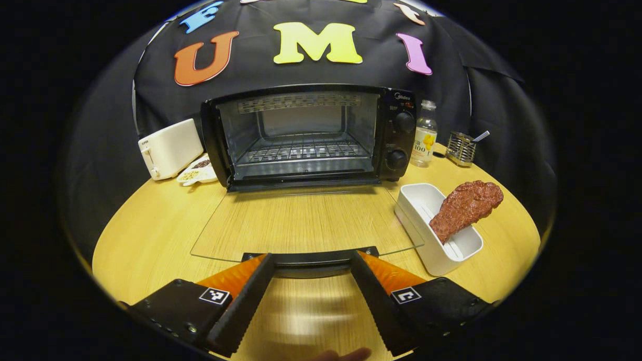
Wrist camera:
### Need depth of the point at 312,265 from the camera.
Around 13.8 centimeters.

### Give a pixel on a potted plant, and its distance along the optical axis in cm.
Not in view.

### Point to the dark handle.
310,259

